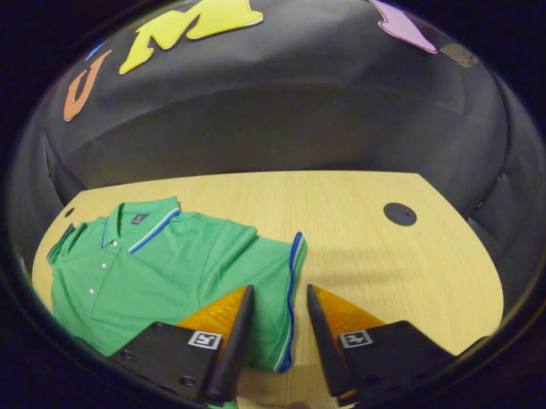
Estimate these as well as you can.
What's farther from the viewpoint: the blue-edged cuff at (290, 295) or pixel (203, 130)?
pixel (203, 130)
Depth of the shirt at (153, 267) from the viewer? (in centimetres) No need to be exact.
17 cm
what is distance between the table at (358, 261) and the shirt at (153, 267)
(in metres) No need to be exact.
0.24 m
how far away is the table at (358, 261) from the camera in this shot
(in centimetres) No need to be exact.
17 cm
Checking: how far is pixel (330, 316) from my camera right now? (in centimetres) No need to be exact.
9 cm
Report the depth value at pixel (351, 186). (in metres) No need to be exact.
0.29 m
